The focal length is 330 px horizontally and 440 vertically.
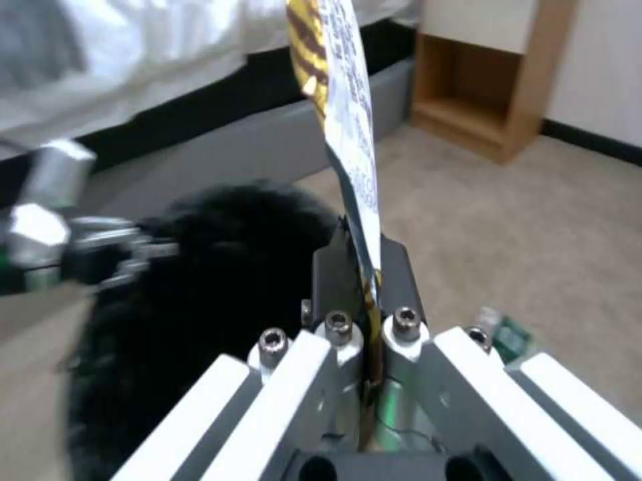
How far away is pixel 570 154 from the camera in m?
1.158

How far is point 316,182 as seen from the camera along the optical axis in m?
1.080

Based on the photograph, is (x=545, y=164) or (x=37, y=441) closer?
(x=37, y=441)

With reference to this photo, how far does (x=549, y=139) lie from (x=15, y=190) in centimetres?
162.3

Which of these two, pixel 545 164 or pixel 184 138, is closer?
pixel 184 138

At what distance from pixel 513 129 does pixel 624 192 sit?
344mm

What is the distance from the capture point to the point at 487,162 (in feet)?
3.743

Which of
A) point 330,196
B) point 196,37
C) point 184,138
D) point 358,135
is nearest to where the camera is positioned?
point 358,135

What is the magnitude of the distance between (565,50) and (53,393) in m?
1.639

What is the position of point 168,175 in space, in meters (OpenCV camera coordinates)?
(-0.409, -0.131, 0.868)

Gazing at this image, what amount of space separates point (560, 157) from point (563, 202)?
0.258 metres

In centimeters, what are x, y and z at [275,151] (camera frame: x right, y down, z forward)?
(-14.2, -20.5, 100.3)

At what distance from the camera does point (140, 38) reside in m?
0.651

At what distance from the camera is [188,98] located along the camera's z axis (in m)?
0.817

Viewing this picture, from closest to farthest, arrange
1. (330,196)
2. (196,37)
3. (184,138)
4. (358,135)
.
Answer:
(358,135), (196,37), (184,138), (330,196)

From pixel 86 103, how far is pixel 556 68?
4.691 feet

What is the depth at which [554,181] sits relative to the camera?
104.4 cm

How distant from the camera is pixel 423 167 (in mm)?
1124

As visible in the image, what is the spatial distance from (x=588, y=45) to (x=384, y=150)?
2.379 feet

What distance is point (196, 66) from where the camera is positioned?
2.454 feet

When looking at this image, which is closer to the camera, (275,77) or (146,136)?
(146,136)

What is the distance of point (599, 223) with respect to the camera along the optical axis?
0.898 m

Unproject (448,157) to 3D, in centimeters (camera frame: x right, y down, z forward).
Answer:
(45.5, -22.3, 117.0)
